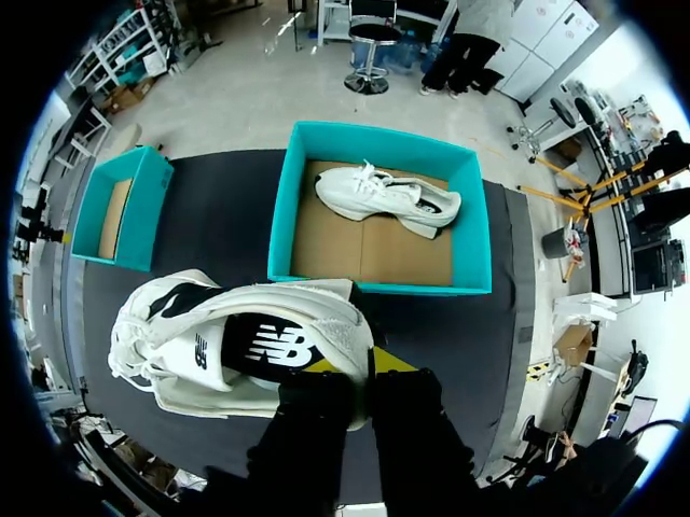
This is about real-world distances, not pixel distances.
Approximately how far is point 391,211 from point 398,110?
5.066ft

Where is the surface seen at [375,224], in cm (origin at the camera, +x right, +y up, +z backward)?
(2.9, 8.7, -48.2)

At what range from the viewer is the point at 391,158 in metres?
0.46

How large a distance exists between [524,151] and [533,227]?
86.9cm

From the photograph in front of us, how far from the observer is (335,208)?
0.45 m

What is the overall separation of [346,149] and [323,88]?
5.136 feet

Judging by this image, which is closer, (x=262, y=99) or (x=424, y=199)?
(x=424, y=199)

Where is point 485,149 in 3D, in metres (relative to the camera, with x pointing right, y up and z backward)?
(1.044, 0.980, -1.528)

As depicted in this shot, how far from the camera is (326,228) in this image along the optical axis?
0.47 meters

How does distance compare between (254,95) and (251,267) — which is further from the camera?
(254,95)

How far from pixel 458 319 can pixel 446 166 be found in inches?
13.98

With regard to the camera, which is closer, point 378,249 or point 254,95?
point 378,249

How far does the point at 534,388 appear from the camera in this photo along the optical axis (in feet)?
4.29

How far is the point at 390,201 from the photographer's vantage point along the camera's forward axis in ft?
1.30

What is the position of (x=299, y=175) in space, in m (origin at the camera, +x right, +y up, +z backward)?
(-0.130, 0.186, -0.431)

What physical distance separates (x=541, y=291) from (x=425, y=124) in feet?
5.36

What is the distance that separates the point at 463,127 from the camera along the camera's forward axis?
1531 millimetres

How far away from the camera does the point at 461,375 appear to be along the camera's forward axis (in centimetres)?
46.9

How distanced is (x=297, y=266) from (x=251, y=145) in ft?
4.35

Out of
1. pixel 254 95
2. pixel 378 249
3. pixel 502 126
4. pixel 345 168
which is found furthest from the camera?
pixel 502 126

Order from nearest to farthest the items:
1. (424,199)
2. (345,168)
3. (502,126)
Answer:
1. (345,168)
2. (424,199)
3. (502,126)

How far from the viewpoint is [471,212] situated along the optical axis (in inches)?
16.53

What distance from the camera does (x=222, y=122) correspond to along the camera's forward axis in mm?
1273
